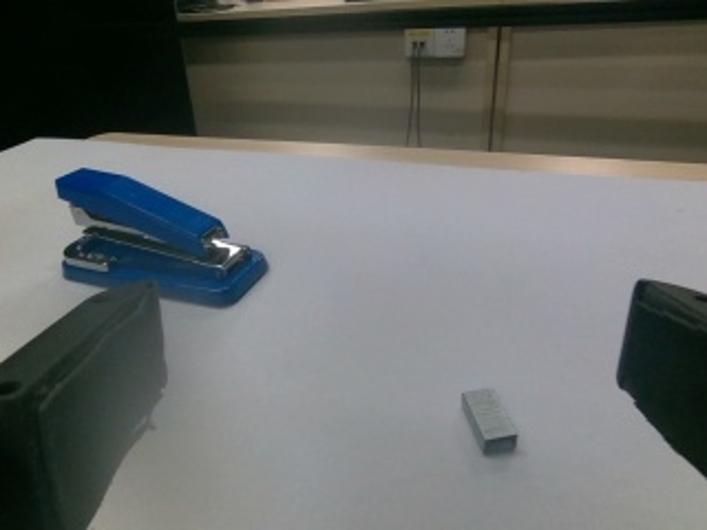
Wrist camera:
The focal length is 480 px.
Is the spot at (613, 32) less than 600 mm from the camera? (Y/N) N.
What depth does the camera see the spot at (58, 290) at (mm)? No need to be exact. 294
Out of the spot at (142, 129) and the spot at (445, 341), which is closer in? spot at (445, 341)
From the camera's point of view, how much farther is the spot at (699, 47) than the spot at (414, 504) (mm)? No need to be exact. 1051
